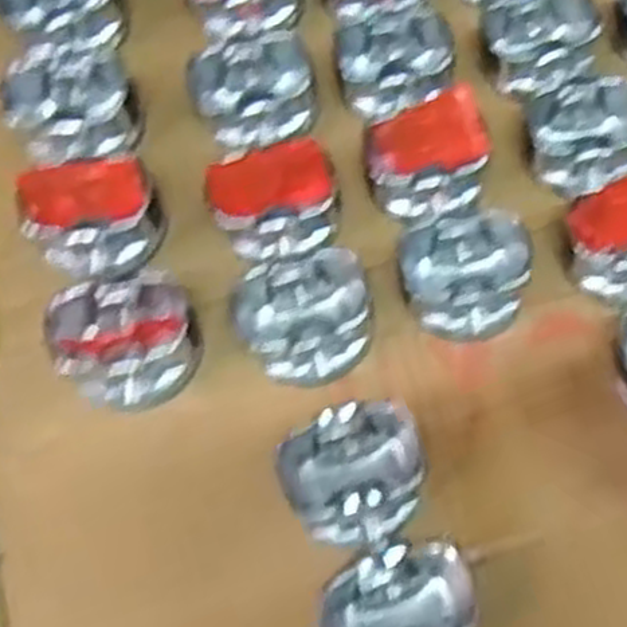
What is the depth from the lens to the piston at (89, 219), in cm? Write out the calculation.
Edge pixels: (19, 219), (165, 220)
Actual size across the line of sight ≈ 8.0 cm
Size in the image = √((165 - 19)² + (220 - 219)²) = 146 px
Focal length ≈ 1030 px
Depth = focal length × actual size / size in the image = 1030 × 8.0 / 146 = 56.4 cm
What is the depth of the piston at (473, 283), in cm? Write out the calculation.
Edge pixels: (397, 275), (531, 275)
Actual size across the line of sight ≈ 7.2 cm
Size in the image = 531 - 397 = 134 px
Depth = focal length × actual size / size in the image = 1030 × 7.2 / 134 = 55.3 cm
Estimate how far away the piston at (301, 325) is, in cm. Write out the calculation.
Edge pixels: (230, 314), (372, 314)
Actual size across the line of sight ≈ 7.6 cm
Size in the image = 372 - 230 = 142 px
Depth = focal length × actual size / size in the image = 1030 × 7.6 / 142 = 55.1 cm
